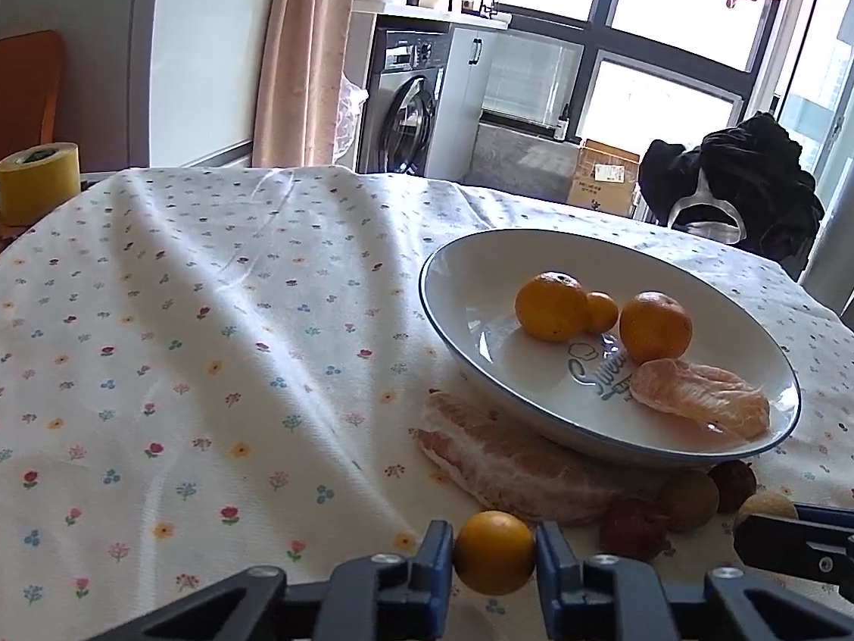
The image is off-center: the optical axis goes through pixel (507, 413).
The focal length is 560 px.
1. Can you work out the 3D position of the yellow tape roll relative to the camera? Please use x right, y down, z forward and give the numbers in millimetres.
[-367, -176, 312]
